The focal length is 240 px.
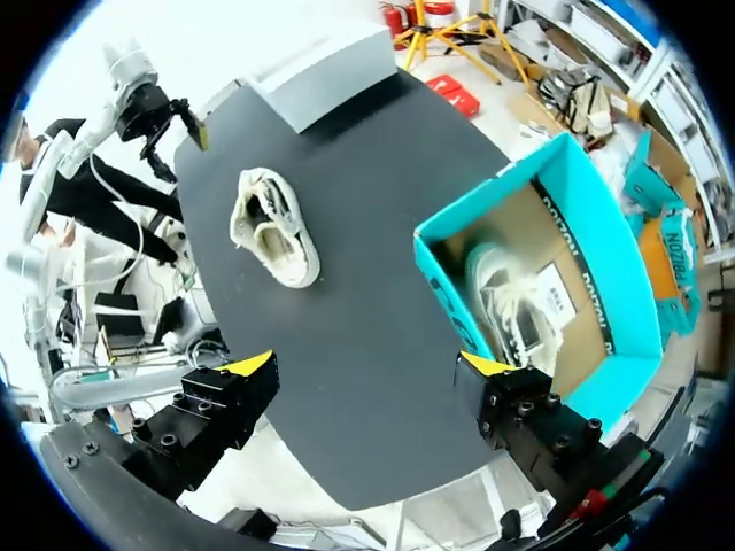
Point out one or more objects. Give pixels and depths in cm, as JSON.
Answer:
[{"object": "table shoe", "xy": [273, 224], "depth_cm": 36.1}, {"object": "box", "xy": [550, 346], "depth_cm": 25.6}]

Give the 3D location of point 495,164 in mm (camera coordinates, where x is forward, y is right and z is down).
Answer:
(375, 236, -201)

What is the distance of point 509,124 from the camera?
1.07 metres

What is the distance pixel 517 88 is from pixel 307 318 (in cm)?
188.6

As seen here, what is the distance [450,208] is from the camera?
22.9 centimetres

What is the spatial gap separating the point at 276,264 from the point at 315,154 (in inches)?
9.33

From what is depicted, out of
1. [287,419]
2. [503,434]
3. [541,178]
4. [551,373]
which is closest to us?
[503,434]

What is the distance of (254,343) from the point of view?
422 mm

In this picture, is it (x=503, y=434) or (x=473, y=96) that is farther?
(x=473, y=96)

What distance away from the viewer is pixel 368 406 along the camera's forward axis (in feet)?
1.22

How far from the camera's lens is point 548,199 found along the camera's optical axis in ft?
1.08

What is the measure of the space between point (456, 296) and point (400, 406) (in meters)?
0.25

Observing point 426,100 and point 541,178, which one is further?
point 426,100

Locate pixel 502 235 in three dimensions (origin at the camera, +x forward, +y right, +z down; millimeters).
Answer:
(360, 224, -61)

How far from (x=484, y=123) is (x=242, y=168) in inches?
51.91

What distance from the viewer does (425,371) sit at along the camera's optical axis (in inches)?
14.23

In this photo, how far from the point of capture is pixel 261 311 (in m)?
0.43

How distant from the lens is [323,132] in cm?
44.8
